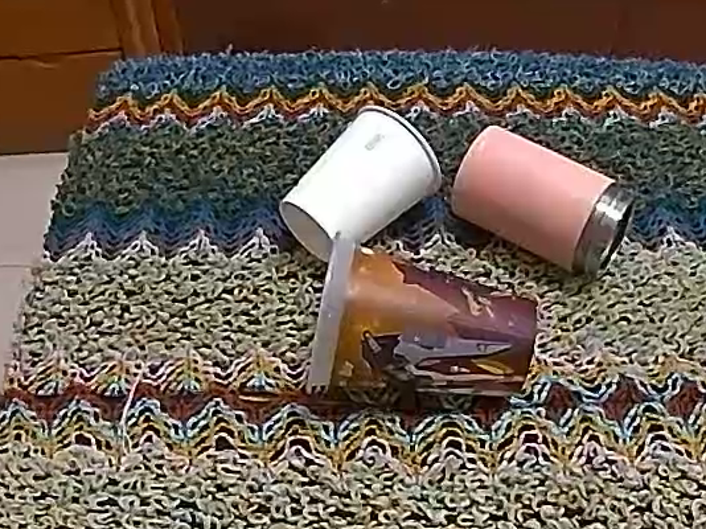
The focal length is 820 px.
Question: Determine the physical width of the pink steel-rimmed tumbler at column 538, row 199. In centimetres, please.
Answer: 6.5cm

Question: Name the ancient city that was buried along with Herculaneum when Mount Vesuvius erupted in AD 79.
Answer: Pompeii

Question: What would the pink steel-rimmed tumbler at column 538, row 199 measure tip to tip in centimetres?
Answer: 10.8cm

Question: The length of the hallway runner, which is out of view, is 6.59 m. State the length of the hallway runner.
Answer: The hallway runner is 6.59 m long.

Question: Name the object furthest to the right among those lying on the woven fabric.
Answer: A pink tumbler with a metal rim

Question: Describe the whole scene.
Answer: A white cup, a pink tumbler with a shiny metal end and a brown and purple patterned cup lie on their sides close together. They rest on a textured woven mat with zigzag bands of blue, green, cream, orange and red. Behind the mat are brown wooden-looking surfaces, and a bit of pale floor shows at the left.

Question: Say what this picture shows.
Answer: Three cup-like containers lie on their sides on a multicoloured woven rug or mat.

